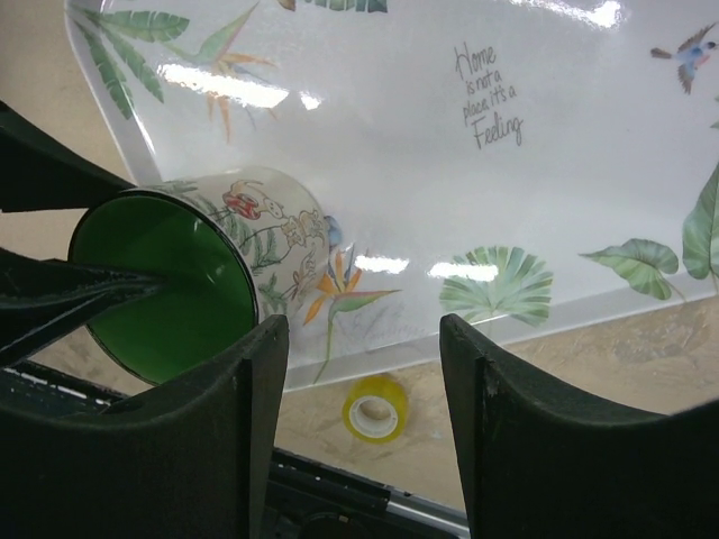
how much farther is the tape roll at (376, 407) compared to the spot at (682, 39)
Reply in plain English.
The tape roll at (376, 407) is 4.2 in farther back.
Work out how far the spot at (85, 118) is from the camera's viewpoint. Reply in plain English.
I'd estimate 12.2 in.
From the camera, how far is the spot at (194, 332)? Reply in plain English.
Estimated at 8.6 in.
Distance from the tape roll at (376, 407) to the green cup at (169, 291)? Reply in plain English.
Just about 7.2 in.
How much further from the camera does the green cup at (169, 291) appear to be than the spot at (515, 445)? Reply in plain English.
by 5.6 in
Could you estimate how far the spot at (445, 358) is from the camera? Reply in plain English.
The depth is 5.5 in.
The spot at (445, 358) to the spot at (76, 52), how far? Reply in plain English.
Somewhere around 11.9 in.
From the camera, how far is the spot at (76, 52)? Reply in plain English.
10.9 in, roughly.
